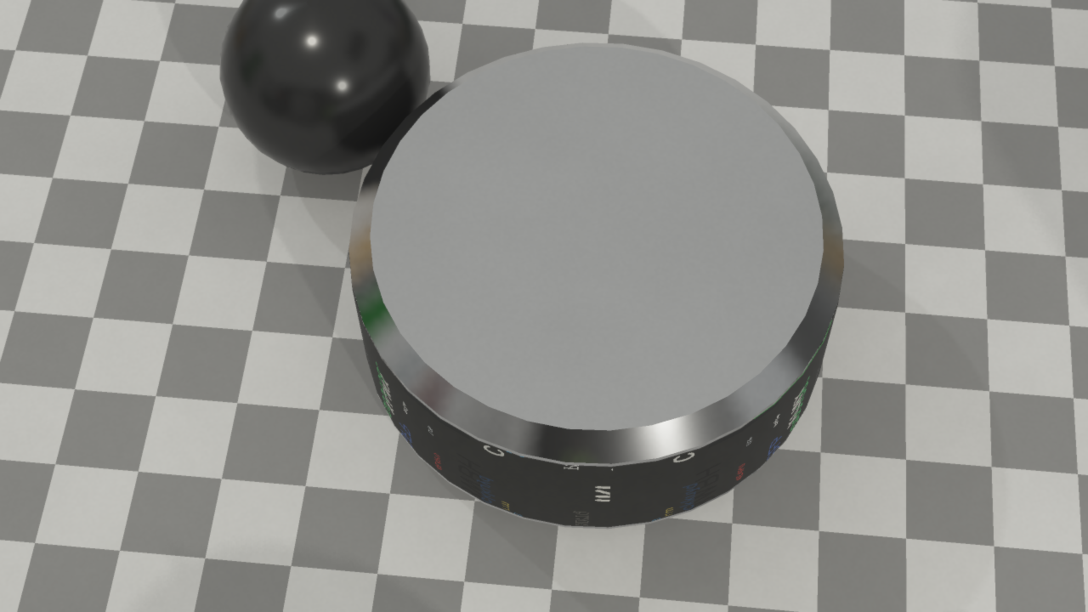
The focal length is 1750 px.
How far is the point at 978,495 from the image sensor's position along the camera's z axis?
12.21 inches

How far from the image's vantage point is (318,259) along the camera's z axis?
336mm

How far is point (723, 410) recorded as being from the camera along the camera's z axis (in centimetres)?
28.2

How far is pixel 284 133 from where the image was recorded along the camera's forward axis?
320 mm

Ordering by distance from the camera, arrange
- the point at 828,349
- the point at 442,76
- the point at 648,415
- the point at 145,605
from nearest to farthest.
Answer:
the point at 648,415 → the point at 145,605 → the point at 828,349 → the point at 442,76

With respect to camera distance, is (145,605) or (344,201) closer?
(145,605)

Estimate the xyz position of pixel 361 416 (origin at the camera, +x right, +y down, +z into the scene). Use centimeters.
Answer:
(-3.3, 2.0, 31.9)

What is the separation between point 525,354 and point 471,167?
0.04 metres

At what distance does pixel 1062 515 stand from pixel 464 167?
0.398 feet

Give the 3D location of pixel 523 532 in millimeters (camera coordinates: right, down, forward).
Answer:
(-4, 40, 308)

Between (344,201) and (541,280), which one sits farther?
(344,201)

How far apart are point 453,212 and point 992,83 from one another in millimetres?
124

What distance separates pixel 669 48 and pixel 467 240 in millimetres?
86

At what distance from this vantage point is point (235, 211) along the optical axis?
342mm

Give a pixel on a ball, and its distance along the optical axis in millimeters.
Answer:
(323, 78), 314 millimeters

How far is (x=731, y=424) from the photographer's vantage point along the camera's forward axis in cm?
28.3

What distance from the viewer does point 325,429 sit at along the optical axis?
1.043 ft

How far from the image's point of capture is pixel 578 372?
0.28m
